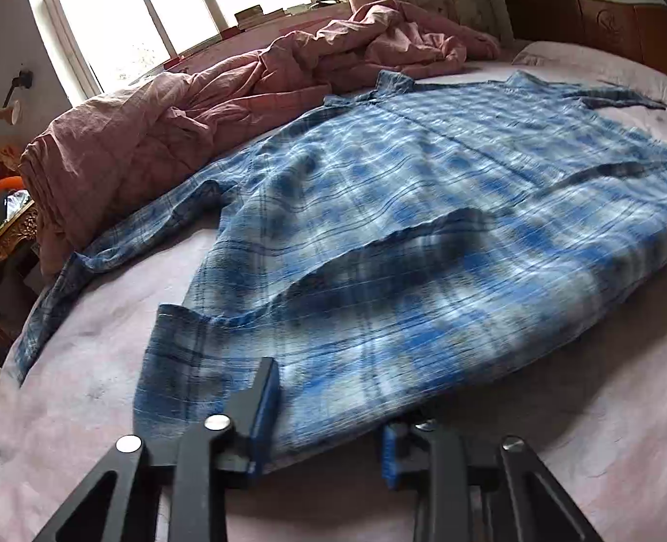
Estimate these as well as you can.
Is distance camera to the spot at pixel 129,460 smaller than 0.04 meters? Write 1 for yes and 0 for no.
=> 0
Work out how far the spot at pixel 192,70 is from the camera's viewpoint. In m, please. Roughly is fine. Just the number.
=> 1.00
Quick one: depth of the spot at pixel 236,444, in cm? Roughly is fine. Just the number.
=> 7
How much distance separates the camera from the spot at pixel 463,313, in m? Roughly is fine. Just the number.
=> 0.12
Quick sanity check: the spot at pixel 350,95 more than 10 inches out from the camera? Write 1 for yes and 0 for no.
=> 1
